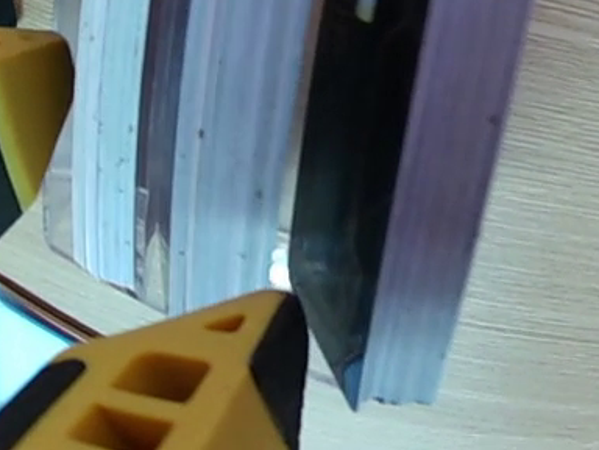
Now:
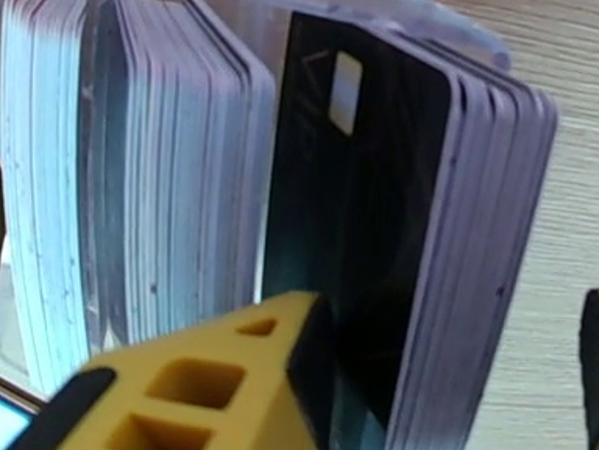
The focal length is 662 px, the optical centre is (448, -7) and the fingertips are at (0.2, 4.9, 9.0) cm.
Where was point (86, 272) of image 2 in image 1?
[142, 140]
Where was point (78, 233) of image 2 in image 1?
[140, 101]
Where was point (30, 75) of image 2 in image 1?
out of view
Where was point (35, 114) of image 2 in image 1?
out of view
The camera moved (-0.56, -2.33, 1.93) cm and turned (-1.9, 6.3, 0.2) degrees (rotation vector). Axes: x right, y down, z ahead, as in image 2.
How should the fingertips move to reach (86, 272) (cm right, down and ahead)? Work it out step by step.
Match in image 1: (142, 140)
Lens distortion: too large to triangulate
Depth by eye ~ 9.4 cm
Right of the camera ~ -6.4 cm
Down from the camera ~ 4.9 cm
Offset = (right, down, depth) - fingertips = (-6.4, 4.9, 9.4) - (0.2, 4.9, 9.0) = (-6.6, 0.0, 0.4) cm
If I closed now, would that point be between the fingertips? no
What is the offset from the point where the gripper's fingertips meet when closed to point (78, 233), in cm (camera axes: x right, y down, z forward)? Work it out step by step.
Match in image 1: (140, 101)
Lens distortion: too large to triangulate
Depth by eye ~ 9.3 cm
Right of the camera ~ -6.3 cm
Down from the camera ~ 4.1 cm
Offset = (right, down, depth) - fingertips = (-6.3, 4.1, 9.3) - (0.2, 4.9, 9.0) = (-6.5, -0.8, 0.3) cm
If I closed now, would that point be between the fingertips? no
